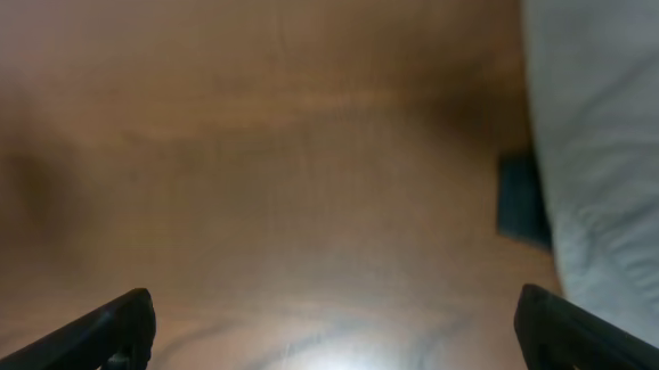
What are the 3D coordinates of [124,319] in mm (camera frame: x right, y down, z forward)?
(-47, 31, 85)

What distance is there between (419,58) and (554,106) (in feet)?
0.38

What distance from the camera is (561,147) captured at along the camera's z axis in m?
0.27

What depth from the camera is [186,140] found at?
36.8cm

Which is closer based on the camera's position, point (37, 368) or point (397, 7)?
point (37, 368)

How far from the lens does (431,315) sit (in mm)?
287

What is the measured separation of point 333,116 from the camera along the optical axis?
0.33 meters

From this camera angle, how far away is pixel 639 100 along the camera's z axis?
0.26 meters

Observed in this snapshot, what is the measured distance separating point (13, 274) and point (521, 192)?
1.654 ft

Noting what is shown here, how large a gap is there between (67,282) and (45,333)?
5.3cm

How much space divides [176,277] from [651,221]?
1.215ft

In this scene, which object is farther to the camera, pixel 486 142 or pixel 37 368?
pixel 486 142

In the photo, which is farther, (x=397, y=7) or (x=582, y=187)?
(x=397, y=7)

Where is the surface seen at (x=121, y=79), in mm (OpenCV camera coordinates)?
(-227, -116, 402)

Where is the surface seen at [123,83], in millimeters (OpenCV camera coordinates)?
(-223, -110, 400)

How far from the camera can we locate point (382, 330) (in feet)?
0.96

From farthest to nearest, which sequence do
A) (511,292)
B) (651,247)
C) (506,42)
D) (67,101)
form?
1. (67,101)
2. (506,42)
3. (511,292)
4. (651,247)

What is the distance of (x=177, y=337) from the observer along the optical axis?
0.34 m

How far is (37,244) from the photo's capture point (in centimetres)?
39.2

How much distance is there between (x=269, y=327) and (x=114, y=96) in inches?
11.69

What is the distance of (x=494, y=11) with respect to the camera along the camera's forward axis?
31.3 centimetres

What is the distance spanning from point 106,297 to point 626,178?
0.45 meters

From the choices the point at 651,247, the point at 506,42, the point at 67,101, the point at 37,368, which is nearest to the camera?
the point at 37,368
